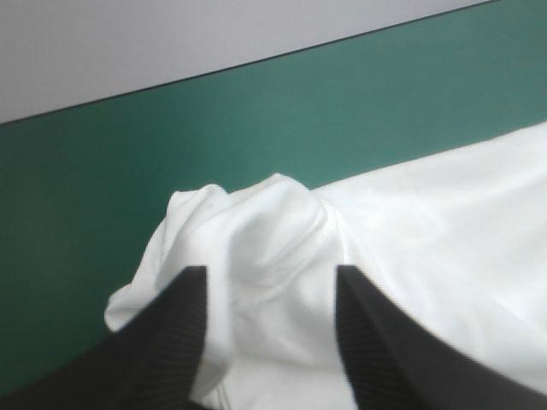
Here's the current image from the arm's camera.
To center on the cloth at pixel column 445, row 228, the arm must translate right.
The forward offset of the cloth at pixel column 445, row 228 from the gripper's fingertips along the gripper's axis is 12.2 centimetres.
